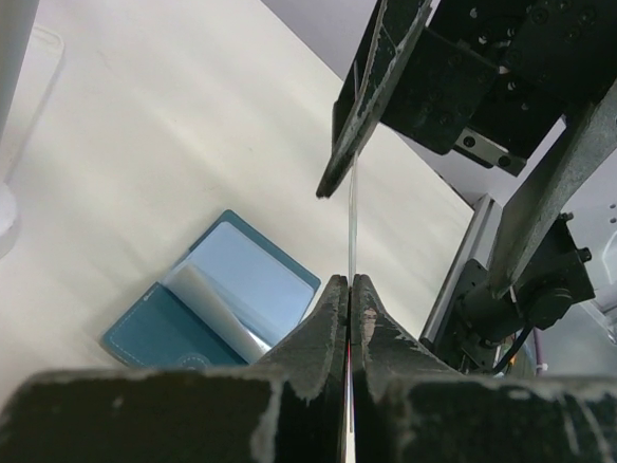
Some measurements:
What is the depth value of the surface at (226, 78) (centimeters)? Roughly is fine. 52 cm.
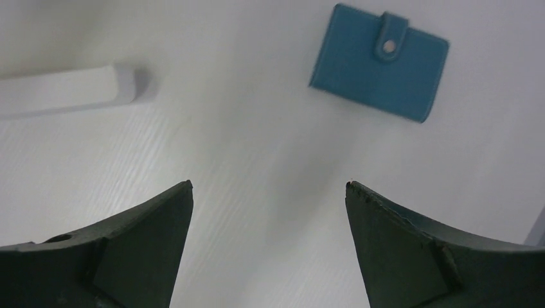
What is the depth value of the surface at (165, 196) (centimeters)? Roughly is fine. 12 cm.
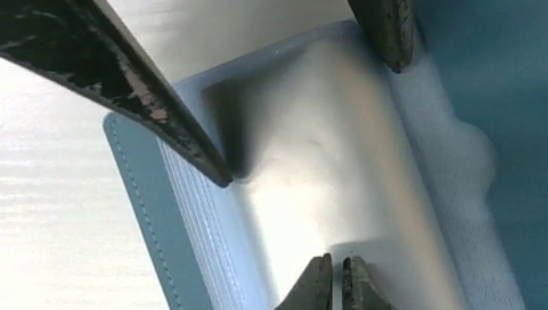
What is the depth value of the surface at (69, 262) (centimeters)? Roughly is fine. 19 cm.
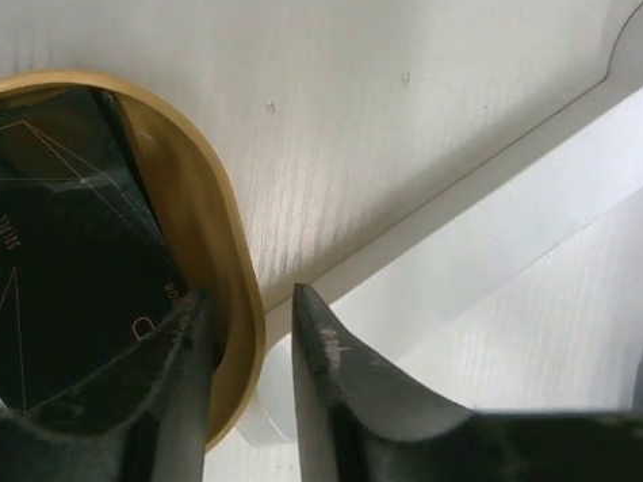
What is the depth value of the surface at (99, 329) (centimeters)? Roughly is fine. 15 cm.
